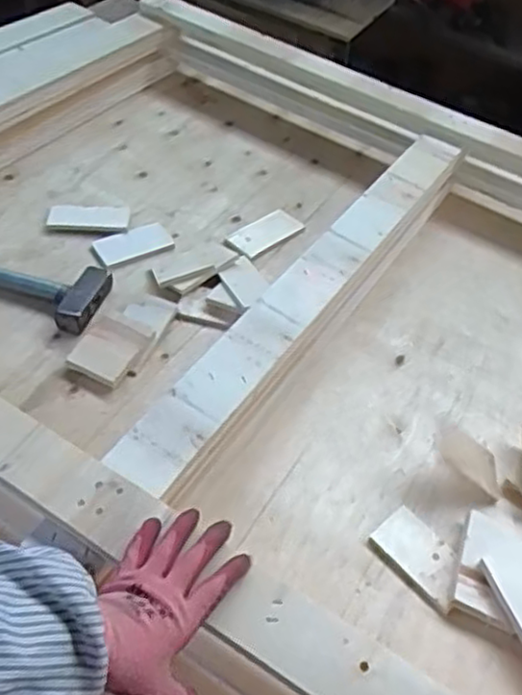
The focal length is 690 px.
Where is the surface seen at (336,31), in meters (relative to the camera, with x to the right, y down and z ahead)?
(0.256, -1.070, 2.267)

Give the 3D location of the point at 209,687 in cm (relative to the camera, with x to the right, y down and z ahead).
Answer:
(-4.7, 31.2, 65.4)

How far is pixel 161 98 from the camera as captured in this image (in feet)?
5.014

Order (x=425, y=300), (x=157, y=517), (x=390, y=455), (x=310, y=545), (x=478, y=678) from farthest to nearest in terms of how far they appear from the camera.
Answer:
(x=425, y=300)
(x=390, y=455)
(x=310, y=545)
(x=478, y=678)
(x=157, y=517)

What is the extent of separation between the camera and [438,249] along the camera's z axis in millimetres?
1158

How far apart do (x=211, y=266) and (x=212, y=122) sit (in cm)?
57.1

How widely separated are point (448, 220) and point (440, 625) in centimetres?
73.5

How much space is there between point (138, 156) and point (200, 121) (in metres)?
0.197

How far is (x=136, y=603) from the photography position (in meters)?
0.533

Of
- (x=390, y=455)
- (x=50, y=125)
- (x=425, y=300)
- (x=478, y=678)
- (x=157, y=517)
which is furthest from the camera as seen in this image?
(x=50, y=125)

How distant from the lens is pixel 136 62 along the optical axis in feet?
4.917

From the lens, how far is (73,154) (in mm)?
1335

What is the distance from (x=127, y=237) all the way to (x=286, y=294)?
388mm

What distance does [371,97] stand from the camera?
4.282 feet

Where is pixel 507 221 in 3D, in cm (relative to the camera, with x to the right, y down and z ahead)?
(44.4, -22.7, 121.6)

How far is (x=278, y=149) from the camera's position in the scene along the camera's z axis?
1374 mm

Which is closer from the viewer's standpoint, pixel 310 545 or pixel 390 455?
pixel 310 545

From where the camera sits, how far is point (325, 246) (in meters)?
0.931

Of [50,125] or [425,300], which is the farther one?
[50,125]

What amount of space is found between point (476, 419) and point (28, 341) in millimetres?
612

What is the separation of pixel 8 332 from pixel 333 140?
76.6 cm

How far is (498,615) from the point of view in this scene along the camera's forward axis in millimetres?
696

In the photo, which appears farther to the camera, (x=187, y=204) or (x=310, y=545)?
(x=187, y=204)
